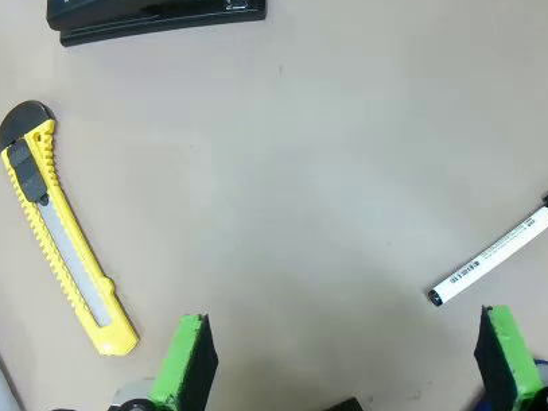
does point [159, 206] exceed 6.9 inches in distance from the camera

Yep

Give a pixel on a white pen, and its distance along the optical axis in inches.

[515, 236], 9.9 inches

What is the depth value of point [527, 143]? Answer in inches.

10.2 inches

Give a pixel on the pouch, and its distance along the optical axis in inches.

Not in view

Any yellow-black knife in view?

Yep

